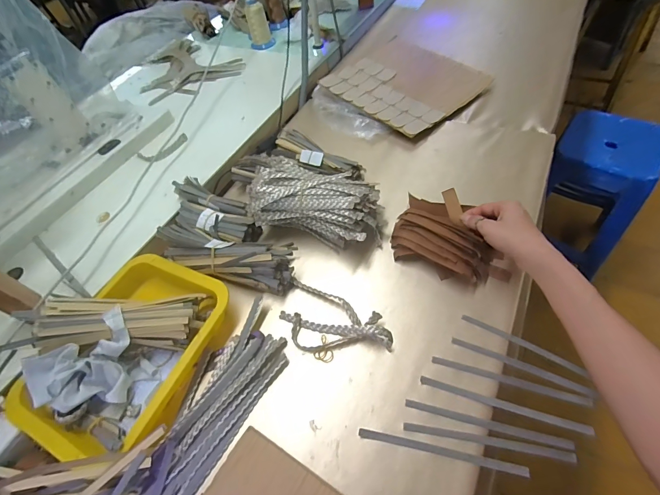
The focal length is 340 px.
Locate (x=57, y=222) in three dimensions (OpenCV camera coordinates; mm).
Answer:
(-480, -43, 607)

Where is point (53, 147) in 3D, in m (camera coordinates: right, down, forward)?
(-0.569, -0.207, 0.710)

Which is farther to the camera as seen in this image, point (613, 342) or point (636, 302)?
point (636, 302)

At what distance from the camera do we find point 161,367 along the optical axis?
45.9 centimetres

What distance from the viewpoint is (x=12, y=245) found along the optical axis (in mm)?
565

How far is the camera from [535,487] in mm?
886

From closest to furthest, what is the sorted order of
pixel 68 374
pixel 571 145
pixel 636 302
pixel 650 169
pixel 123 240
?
pixel 68 374, pixel 123 240, pixel 650 169, pixel 571 145, pixel 636 302

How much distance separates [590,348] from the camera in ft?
1.115

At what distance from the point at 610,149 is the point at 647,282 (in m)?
0.567

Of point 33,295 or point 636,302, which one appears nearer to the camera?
point 33,295

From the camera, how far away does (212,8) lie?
107.8 cm

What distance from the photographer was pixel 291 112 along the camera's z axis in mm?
751

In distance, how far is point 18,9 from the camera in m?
0.573

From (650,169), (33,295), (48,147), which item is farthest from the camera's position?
(650,169)

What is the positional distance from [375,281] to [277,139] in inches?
14.73

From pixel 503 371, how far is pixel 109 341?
1.600ft

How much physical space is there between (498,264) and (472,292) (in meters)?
0.060

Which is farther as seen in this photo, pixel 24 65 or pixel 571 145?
pixel 571 145

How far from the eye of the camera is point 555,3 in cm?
94.4

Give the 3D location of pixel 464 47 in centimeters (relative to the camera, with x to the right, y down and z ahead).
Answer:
(34.2, -50.7, 87.5)

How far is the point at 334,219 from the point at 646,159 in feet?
2.986

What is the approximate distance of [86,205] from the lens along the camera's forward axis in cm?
62.8

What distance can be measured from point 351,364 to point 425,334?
10.3cm
